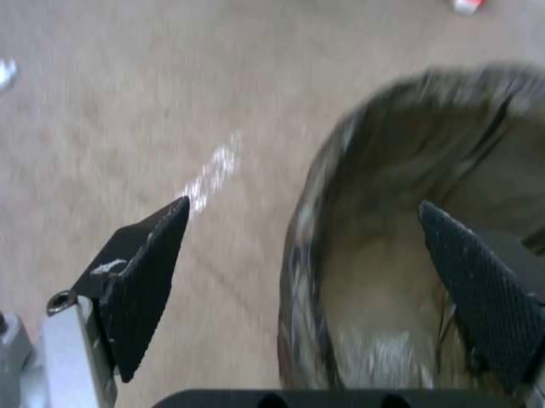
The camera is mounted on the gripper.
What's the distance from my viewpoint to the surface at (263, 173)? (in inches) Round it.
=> Close to 19 in.
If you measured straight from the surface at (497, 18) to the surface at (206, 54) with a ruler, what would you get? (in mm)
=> It's about 714 mm.
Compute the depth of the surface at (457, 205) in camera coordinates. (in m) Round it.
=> I'd estimate 0.26 m.
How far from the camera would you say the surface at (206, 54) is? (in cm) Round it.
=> About 61 cm from the camera.
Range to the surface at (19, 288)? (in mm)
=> Somewhere near 385 mm.
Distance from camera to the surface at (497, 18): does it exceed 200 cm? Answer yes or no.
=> no
